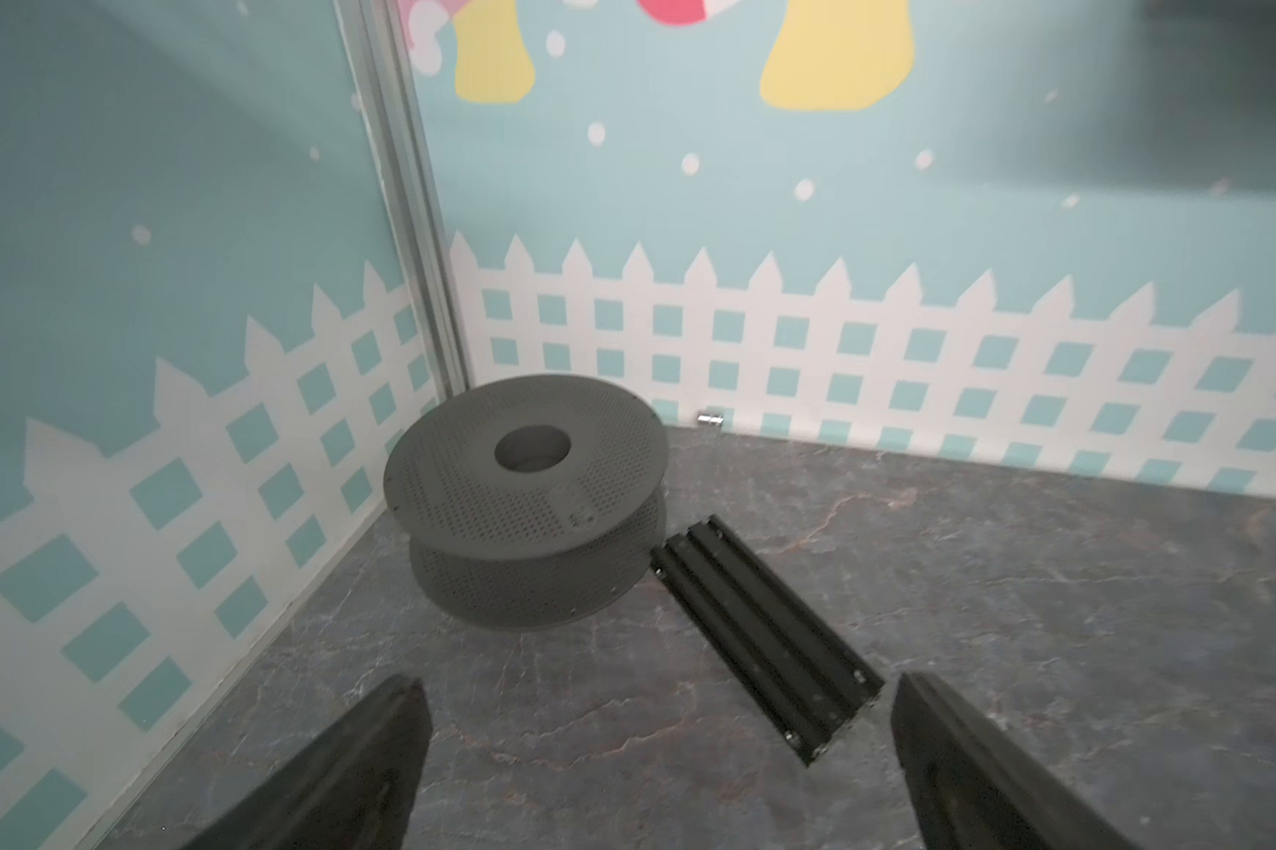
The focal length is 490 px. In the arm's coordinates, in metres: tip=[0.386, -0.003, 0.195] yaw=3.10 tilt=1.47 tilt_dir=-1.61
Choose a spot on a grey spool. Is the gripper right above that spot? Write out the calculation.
Grey spool: at (526, 497)
Going straight down, the gripper lands: below the image
Error right in the image ≈ -0.082 m
Error up in the image ≈ 0.189 m
Image right, in the arm's axes = (cos(yaw), sin(yaw)) = (cos(3.10), sin(3.10)) = (-0.999, 0.042)
Image up, in the arm's axes = (-sin(yaw), cos(yaw)) = (-0.042, -0.999)
Move = error right * image right + error up * image up = -0.082 * (-0.999, 0.042) + 0.189 * (-0.042, -0.999) = (0.074, -0.192) m
Goal = tip + move = (0.386, -0.003) + (0.074, -0.192) = (0.460, -0.195) m
Distance to move = sqrt(0.074^2 + (-0.192)^2) = 0.206 m
Lined up (within 0.02 m)? 0.206 >= 0.02, so no
